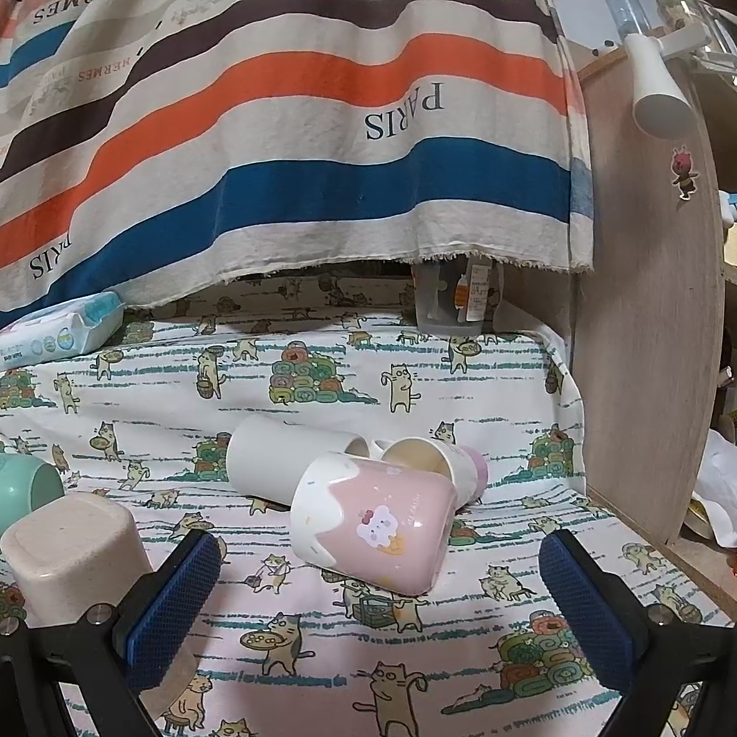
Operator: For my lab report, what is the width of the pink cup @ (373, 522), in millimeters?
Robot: about 97 mm
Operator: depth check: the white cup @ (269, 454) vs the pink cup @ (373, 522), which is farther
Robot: the white cup
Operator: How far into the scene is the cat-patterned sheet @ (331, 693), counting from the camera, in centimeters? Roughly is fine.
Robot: about 16 cm
